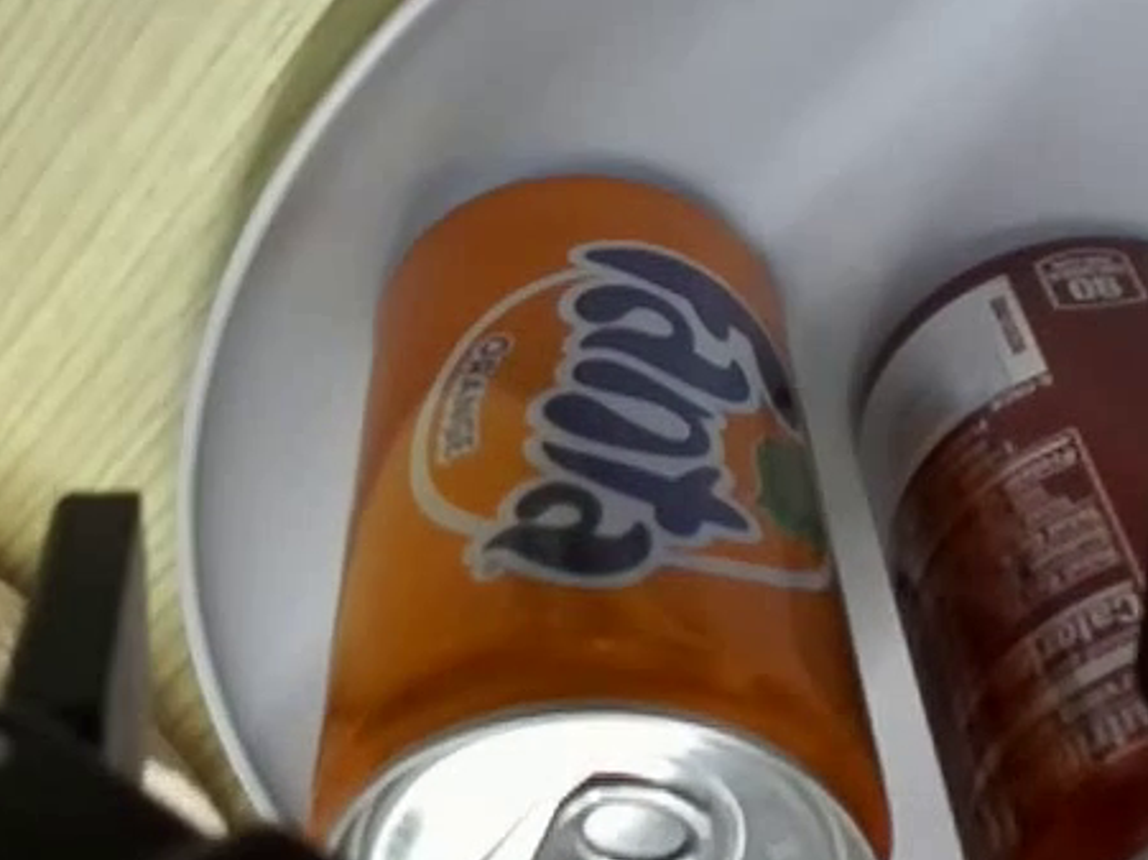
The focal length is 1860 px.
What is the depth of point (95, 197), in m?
0.263
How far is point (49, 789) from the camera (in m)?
0.108
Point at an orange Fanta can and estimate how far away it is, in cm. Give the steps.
Position in the image: (600, 470)
Edges: (338, 596), (829, 557)
Apparent span = √((829 − 338)² + (596 − 557)²) = 493 px
Physical span ≈ 5.2 cm
Distance = focal length × physical span / apparent span = 1860 × 5.2 / 493 = 19.6 cm
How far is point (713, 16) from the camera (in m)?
0.237
